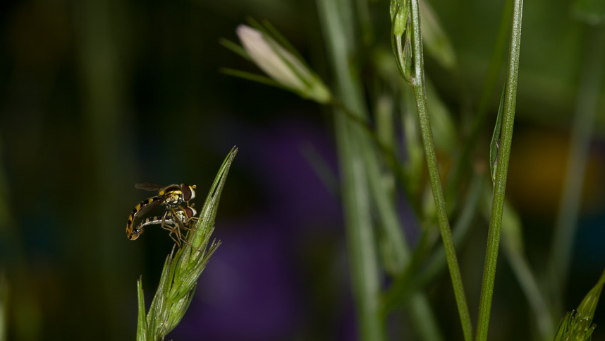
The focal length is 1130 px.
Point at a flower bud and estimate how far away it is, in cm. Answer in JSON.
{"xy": [282, 65], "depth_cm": 14.5}
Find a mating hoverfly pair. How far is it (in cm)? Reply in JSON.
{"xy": [169, 207], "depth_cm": 14.6}
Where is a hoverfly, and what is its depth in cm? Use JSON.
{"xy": [166, 222], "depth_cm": 14.1}
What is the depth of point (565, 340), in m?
0.12
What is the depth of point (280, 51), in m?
0.14
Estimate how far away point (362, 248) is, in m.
0.17
